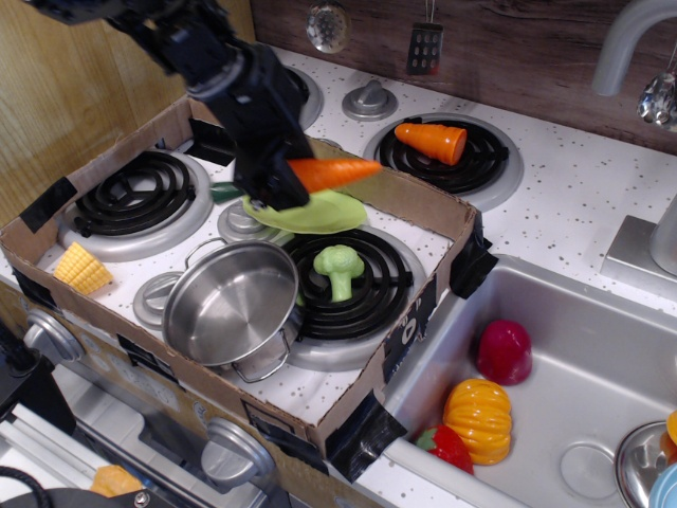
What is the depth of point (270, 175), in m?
0.409
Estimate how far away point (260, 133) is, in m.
0.401
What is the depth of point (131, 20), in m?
0.345
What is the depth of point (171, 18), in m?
0.364
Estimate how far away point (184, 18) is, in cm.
35.8
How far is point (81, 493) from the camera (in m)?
0.266
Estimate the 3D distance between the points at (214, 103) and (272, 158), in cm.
5.1
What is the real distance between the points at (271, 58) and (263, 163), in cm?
6.6
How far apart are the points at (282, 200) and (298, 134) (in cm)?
4.7
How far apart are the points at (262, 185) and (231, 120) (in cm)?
4.4
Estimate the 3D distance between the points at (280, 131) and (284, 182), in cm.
3.4
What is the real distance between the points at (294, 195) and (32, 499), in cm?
23.5
